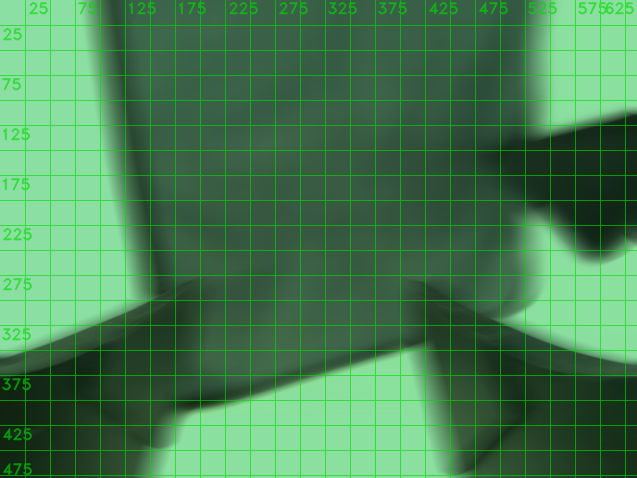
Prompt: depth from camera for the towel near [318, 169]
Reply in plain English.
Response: Somewhere near 23.5 cm.

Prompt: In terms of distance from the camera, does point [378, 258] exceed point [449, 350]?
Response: Yes

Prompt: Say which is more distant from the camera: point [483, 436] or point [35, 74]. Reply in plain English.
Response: Point [35, 74] is the more distant one.

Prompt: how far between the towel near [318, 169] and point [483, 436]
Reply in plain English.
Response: Roughly 17.7 cm.

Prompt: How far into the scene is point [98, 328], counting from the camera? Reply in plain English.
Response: About 9.5 cm.

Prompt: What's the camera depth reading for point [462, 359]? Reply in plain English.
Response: That's 9.9 cm.

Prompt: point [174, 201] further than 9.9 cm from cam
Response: Yes

